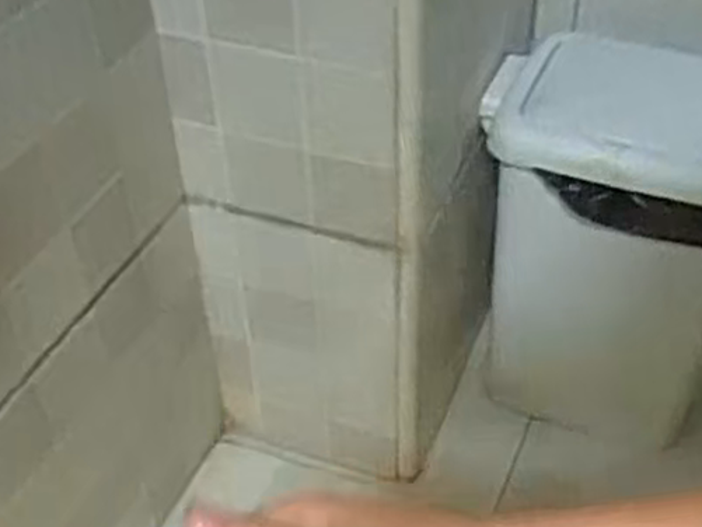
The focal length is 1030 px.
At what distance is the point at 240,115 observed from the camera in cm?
81.2

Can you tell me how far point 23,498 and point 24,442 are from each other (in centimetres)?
4.7

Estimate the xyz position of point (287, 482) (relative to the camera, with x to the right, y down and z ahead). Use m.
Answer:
(-0.064, 0.225, 1.035)

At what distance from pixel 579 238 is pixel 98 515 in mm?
488

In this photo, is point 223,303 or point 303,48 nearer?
point 303,48

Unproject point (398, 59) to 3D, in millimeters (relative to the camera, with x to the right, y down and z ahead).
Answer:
(34, -140, 748)

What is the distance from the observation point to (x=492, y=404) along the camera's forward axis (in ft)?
3.402

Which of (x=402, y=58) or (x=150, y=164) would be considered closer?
(x=402, y=58)

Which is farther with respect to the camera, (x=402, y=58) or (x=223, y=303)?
(x=223, y=303)

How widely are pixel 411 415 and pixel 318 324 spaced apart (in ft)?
0.435

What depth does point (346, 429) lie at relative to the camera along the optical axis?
987 mm

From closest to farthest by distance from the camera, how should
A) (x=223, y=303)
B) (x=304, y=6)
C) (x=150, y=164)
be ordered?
(x=304, y=6) < (x=150, y=164) < (x=223, y=303)

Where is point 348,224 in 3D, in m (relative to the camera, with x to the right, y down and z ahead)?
(-0.001, -0.029, 0.834)

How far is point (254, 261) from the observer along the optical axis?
890 millimetres

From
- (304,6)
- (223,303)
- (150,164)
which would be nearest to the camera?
(304,6)

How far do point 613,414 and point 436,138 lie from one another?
357mm

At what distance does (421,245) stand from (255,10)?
218mm

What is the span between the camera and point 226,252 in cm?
89.8

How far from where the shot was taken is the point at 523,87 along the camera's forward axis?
895mm

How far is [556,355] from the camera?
1034 mm

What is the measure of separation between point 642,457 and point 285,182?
1.601 feet

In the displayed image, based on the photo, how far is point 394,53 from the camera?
0.742m

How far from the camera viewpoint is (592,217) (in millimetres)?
852
